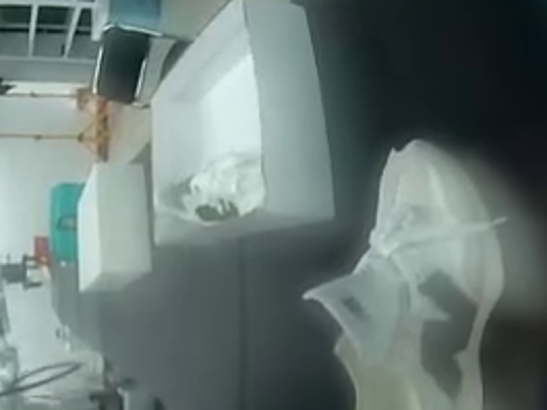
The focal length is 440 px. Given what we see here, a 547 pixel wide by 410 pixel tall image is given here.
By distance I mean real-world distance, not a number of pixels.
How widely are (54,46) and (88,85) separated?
65.4 cm

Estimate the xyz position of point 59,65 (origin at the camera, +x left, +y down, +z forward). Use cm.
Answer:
(229.4, -167.7, 436.2)

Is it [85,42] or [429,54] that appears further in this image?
[85,42]

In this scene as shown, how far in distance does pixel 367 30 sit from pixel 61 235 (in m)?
1.626

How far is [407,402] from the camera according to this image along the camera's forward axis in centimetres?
30.8

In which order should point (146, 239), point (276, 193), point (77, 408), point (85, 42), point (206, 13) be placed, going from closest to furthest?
point (276, 193), point (146, 239), point (206, 13), point (77, 408), point (85, 42)

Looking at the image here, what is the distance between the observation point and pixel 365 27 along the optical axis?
474 millimetres

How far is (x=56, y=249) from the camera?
1.734 metres

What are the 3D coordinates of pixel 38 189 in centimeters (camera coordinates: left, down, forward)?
(238.1, -21.8, 403.0)

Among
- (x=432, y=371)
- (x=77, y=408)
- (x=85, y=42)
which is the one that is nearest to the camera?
(x=432, y=371)

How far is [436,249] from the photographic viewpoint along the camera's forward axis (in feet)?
1.059

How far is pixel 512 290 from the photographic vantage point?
320mm

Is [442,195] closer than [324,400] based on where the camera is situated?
Yes

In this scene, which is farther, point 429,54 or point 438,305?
point 429,54

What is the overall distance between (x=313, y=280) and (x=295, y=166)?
0.147m

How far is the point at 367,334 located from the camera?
27.7 centimetres

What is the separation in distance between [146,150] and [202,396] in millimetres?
691

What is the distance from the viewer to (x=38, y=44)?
13.983ft

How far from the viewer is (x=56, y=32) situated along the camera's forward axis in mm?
4385

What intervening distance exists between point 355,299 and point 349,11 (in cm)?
36.4

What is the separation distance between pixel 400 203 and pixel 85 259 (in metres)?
1.106

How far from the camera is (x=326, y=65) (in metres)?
0.536

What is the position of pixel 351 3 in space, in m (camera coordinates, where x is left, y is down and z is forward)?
(-0.107, -0.244, 0.490)
